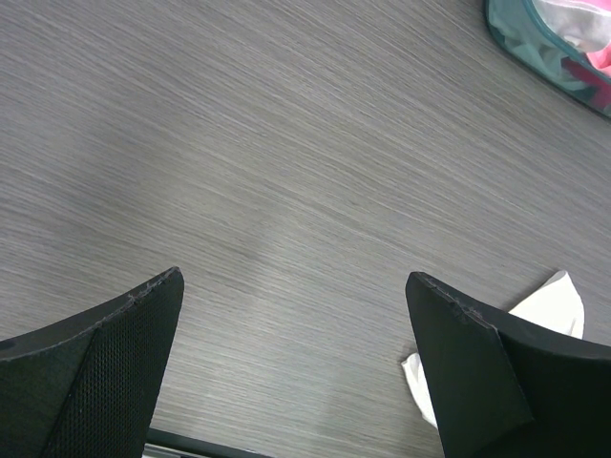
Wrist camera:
Pixel [336, 365] sits 14 inches from the camera.
Taking depth into account, pixel [373, 227] and pixel [574, 147] are 12 inches apart.
Of the two, pixel [574, 147] and pixel [272, 189], the farther is pixel [574, 147].
Seen from the camera, pixel [373, 227] lies at a depth of 15 inches.
Pixel [404, 164] and pixel [58, 116] differ in depth, and the closer of them is pixel [58, 116].
Pixel [104, 119] appears at a camera distance of 12 inches.
